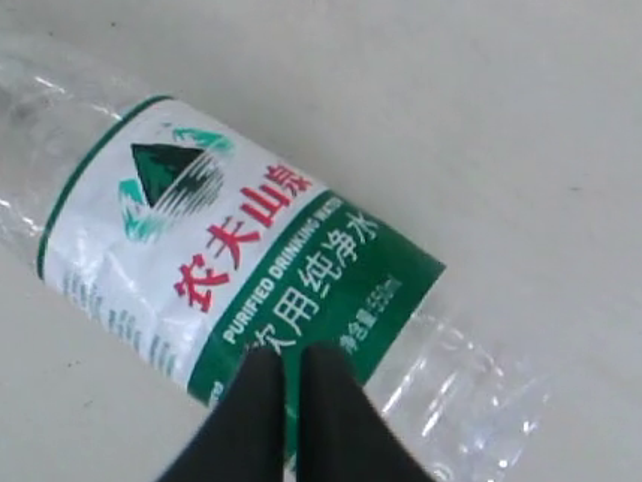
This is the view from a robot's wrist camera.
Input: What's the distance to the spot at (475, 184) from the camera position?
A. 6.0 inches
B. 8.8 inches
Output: B. 8.8 inches
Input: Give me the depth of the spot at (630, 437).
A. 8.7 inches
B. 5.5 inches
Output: A. 8.7 inches
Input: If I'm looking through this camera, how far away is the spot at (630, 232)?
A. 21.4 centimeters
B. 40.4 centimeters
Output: A. 21.4 centimeters
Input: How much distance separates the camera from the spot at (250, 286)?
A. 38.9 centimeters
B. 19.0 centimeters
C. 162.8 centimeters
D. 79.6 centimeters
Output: B. 19.0 centimeters
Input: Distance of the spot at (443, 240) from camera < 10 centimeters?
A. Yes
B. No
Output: B. No
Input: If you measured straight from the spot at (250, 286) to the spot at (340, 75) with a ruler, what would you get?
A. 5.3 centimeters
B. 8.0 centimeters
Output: B. 8.0 centimeters
